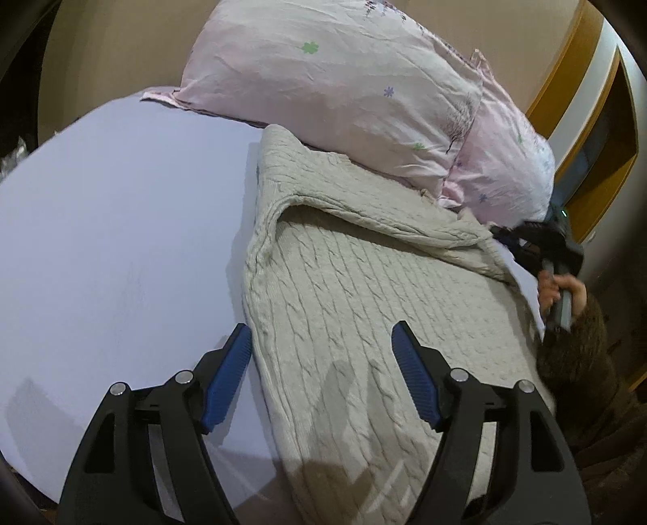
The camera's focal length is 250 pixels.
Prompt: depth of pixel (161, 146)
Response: 17.1 centimetres

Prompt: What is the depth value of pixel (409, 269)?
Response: 20.9 centimetres

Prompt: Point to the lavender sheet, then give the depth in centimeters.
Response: (113, 242), 10.0 centimetres

